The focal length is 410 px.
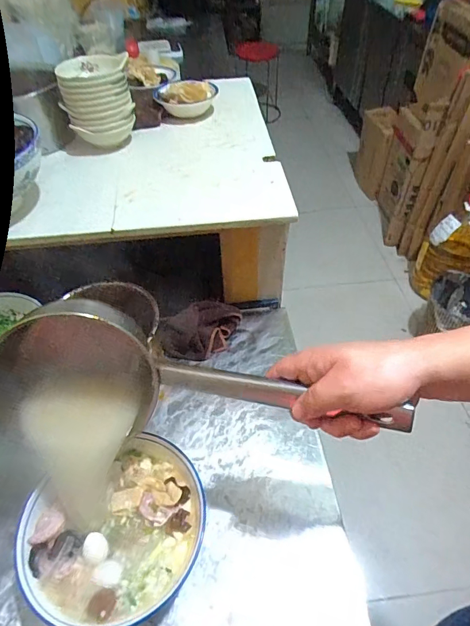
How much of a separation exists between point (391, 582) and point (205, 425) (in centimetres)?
88.7

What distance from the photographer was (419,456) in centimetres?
131.3

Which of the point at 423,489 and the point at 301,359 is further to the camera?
the point at 423,489

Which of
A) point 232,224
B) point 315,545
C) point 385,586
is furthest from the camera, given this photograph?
point 385,586

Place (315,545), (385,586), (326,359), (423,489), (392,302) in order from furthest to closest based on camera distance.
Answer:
(392,302), (423,489), (385,586), (315,545), (326,359)

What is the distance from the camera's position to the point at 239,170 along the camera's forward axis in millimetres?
660

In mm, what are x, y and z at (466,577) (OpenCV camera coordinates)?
(637, 729, 1123)

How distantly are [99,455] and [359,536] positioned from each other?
102.4 cm

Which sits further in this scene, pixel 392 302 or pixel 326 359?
pixel 392 302

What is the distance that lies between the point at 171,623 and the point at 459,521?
109.0 centimetres

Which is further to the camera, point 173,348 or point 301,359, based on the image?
point 173,348

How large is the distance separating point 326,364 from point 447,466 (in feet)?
3.95

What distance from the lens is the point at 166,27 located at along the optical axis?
6.733 ft

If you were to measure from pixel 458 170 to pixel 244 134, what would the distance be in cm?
138.0

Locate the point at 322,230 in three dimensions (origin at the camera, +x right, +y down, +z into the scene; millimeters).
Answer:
(444, -421, 2082)

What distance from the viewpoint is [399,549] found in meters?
1.16

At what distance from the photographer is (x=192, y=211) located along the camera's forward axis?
59.6 centimetres

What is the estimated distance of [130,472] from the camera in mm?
490

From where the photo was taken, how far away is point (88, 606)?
406 mm

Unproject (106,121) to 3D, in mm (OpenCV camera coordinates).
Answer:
(-214, -319, 678)

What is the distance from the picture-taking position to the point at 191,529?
0.46 metres

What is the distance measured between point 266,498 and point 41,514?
0.909ft

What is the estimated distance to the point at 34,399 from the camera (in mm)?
438
